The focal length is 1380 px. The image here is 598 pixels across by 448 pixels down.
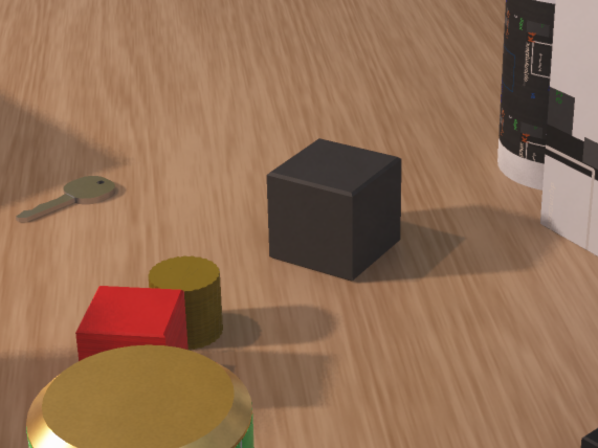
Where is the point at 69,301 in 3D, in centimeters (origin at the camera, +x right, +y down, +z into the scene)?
(-10.4, 3.5, 62.1)

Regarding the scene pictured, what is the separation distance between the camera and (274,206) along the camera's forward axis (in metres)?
0.637

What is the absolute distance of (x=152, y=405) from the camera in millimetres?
318

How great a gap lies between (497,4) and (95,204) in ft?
1.256

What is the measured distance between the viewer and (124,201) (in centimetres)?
71.0

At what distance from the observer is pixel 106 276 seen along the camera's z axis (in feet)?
2.103

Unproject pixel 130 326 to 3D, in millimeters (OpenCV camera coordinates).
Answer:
(-66, 40, 535)

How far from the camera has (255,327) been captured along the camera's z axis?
60.0 centimetres

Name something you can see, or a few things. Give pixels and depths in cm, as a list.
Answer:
- key (73, 194): 71.1 cm
- block (334, 208): 61.9 cm
- cap (196, 295): 57.4 cm

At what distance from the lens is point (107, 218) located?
2.276 ft

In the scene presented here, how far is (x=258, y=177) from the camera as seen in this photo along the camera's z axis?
0.731m

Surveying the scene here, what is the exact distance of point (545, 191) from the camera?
667 millimetres
